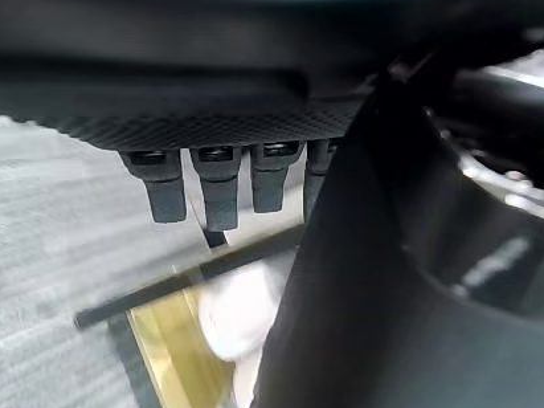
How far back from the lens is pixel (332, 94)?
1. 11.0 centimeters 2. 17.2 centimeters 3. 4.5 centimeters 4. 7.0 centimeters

4

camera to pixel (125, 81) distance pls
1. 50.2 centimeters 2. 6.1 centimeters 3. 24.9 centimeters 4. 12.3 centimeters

2

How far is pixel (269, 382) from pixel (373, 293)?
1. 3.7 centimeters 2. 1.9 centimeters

1

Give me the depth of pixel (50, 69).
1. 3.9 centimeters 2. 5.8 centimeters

2

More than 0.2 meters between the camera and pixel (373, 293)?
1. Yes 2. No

2

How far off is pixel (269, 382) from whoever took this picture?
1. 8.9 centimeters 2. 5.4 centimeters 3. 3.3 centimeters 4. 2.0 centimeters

1

